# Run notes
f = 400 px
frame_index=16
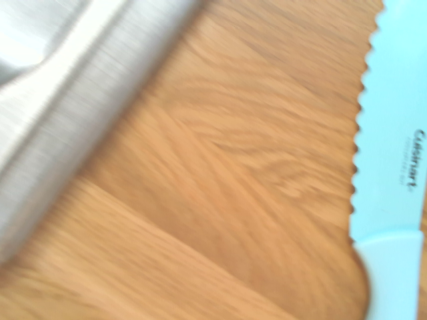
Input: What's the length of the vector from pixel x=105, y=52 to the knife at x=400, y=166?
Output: Around 159 mm, point to point.
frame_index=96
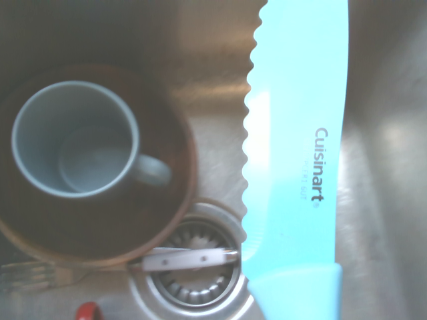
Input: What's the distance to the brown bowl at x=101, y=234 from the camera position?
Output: 353 mm.
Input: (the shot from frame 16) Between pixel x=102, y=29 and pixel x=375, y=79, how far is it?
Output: Just about 138 mm.
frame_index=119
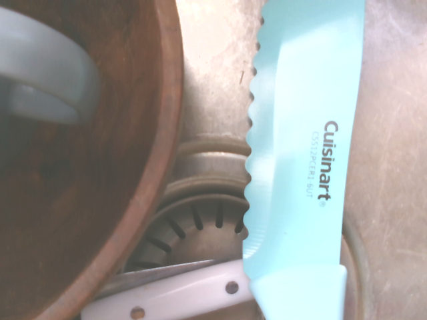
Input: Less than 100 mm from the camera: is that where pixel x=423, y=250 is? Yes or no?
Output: no
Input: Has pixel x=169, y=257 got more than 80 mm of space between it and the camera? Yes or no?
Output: yes
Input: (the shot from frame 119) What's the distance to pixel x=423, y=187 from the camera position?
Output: It's about 159 mm away.
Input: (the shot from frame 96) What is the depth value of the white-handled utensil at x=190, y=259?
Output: Somewhere near 362 mm.
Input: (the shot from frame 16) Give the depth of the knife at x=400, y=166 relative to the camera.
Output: It's about 212 mm away.
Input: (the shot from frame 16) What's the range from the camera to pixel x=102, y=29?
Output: I'd estimate 194 mm.
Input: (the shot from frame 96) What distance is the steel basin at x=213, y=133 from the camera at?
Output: About 401 mm.
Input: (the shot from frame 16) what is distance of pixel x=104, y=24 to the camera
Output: I'd estimate 194 mm.
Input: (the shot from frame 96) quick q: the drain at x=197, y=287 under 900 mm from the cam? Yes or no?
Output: yes
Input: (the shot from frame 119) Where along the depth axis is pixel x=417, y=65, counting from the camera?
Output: The camera is 162 mm from pixel x=417, y=65.
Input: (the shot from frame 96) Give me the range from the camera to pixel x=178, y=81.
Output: About 402 mm.
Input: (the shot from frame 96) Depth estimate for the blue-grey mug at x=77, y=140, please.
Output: Estimated at 358 mm.
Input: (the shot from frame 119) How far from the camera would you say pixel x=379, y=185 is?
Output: Pixel x=379, y=185 sits about 159 mm away.
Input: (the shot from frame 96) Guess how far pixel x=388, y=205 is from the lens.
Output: Its depth is about 366 mm.
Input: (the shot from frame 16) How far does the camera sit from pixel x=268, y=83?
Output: About 205 mm from the camera.
